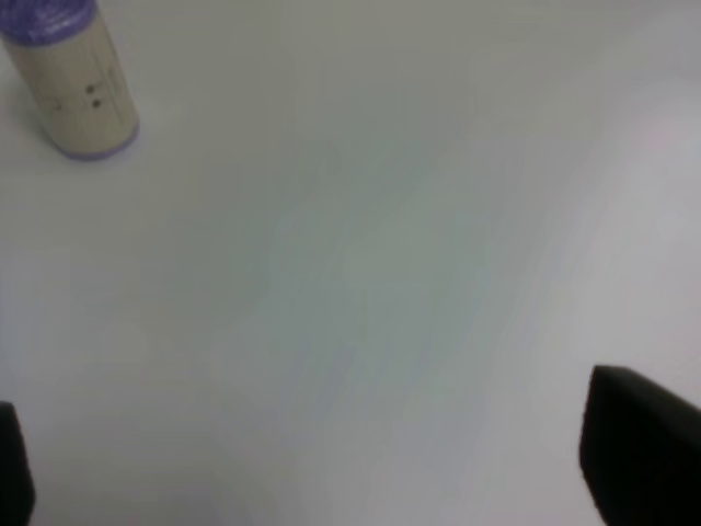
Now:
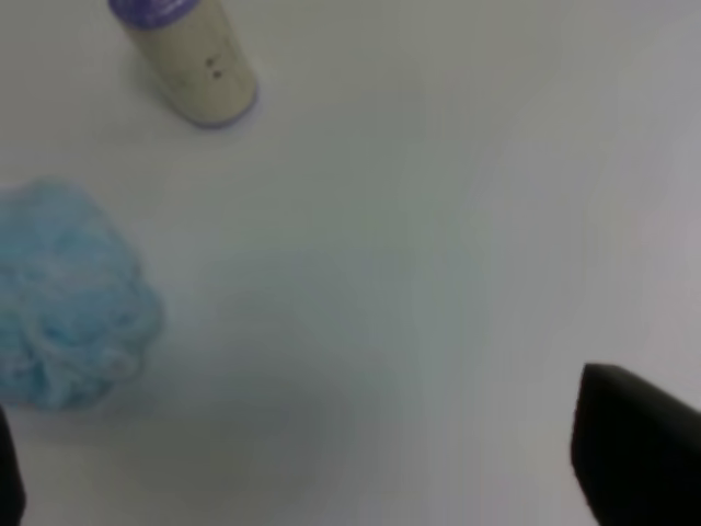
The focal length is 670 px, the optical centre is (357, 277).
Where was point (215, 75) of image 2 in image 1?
[94, 103]
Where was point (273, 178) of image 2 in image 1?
[144, 212]
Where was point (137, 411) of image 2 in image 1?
out of view
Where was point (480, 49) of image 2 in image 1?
[354, 119]
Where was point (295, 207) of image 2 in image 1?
[164, 241]
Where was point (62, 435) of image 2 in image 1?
out of view
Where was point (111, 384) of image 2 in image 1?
out of view
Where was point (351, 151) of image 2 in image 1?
[226, 194]
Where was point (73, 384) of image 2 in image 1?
out of view
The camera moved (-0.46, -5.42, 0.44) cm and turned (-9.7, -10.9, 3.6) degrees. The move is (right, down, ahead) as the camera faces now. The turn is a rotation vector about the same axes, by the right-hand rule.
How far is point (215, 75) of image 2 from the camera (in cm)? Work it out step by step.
Match in image 1: (94, 103)
Lens distortion: small
Without the rotation = (94, 103) rotated by (9.7, 10.9, -3.6) degrees = (208, 2)
Shift in y = 2 - 75 = -73 px
Pixels from centre = 2 - 277 = -275 px
Depth = (focal length * move down - pixels from centre * move ahead) / shift = (670 * (-5.42) - (-275) * 0.44) / (-73) = (-3631.4 - (-121)) / (-73) = -3510.4 / (-73) = 48.1 cm
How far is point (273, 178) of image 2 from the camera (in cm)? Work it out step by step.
Match in image 1: (144, 212)
Lens distortion: small
Without the rotation = (144, 212) rotated by (9.7, 10.9, -3.6) degrees = (267, 109)
Shift in y = 109 - 178 = -69 px
Pixels from centre = 109 - 277 = -168 px
Depth = (focal length * move down - pixels from centre * move ahead) / shift = (670 * (-5.42) - (-168) * 0.44) / (-69) = (-3631.4 - (-73.92)) / (-69) = -3557.48 / (-69) = 51.6 cm
